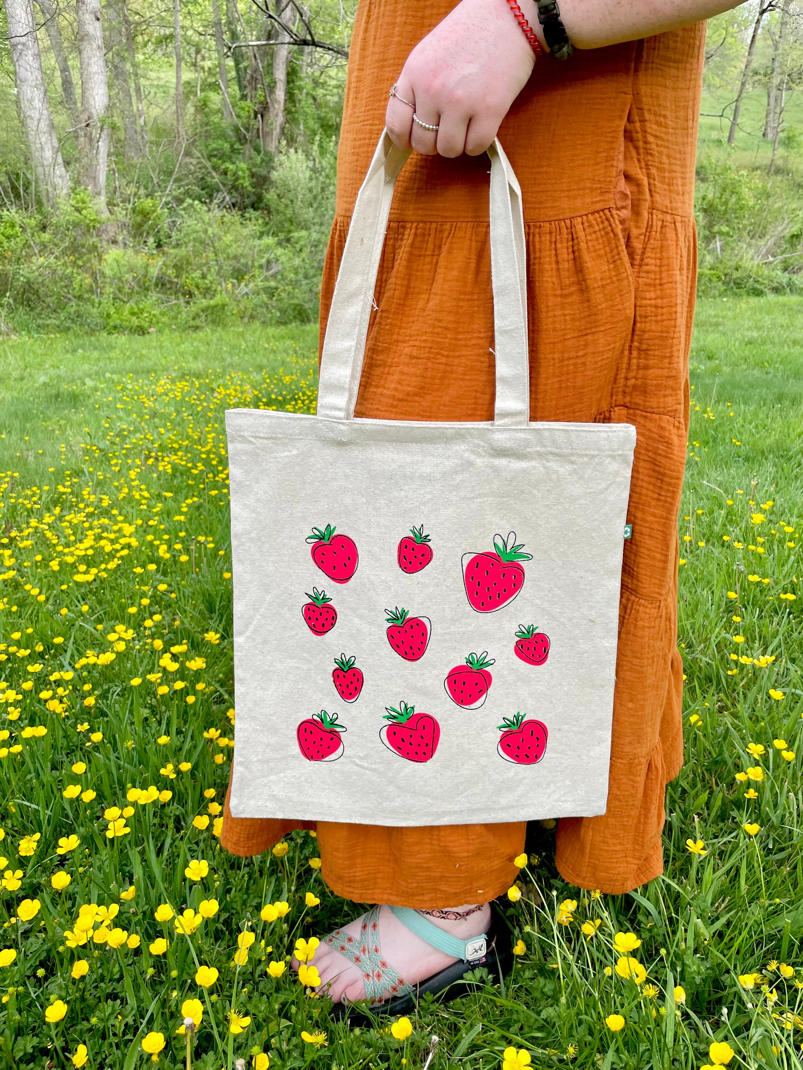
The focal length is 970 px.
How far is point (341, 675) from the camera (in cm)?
90.8
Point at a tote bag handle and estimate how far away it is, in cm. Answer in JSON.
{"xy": [366, 278], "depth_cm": 85.2}
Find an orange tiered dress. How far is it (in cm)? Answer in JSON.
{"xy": [582, 372], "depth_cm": 87.1}
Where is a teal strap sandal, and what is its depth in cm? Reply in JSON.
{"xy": [381, 968], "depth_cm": 99.8}
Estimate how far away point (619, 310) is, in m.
0.853
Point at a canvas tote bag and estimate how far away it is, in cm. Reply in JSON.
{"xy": [424, 579], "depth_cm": 87.4}
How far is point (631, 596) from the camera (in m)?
0.932
